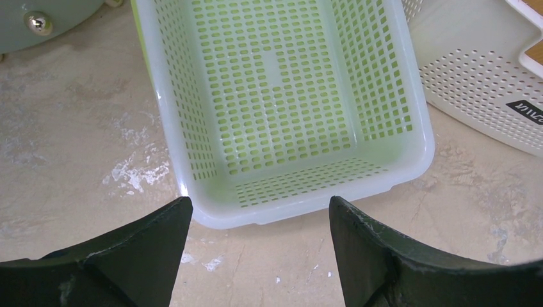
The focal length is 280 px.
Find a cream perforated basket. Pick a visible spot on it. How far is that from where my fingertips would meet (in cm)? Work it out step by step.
Where the fingertips would meet: at (261, 201), depth ~ 14.8 cm
Cream perforated basket: at (285, 78), depth ~ 37.1 cm
Forward = object depth - fingertip depth = 37.1 - 14.8 = 22.3 cm
Right of the fingertips ~ 2.2 cm
Down from the fingertips ~ -12.9 cm
Total distance = sqrt(forward**2 + right**2 + down**2) = sqrt(22.3**2 + 2.2**2 + (-12.9)**2) = 25.9 cm
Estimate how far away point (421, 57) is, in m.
0.332
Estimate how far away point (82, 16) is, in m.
0.313
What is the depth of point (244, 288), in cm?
35.6
